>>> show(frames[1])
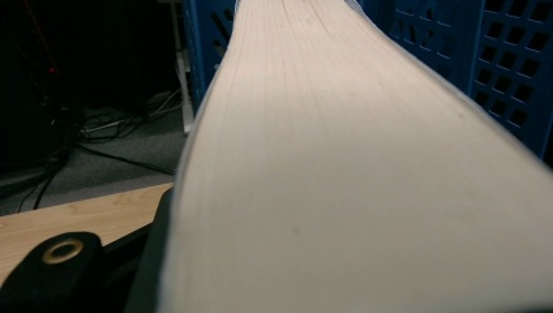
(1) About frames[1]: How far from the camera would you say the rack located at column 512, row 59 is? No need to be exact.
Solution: 0.2 m
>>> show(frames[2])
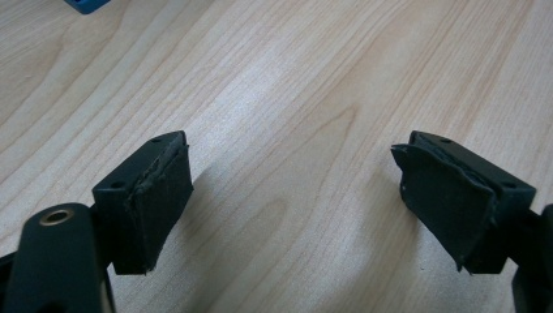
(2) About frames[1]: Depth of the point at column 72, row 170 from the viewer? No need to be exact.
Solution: 1.4 m
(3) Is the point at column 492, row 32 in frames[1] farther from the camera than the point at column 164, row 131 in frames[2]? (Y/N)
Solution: Y
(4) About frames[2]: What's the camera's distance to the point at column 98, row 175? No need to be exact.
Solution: 0.1 m
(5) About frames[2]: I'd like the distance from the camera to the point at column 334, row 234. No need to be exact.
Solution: 0.1 m
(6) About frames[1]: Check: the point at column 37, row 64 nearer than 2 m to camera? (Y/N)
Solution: Y
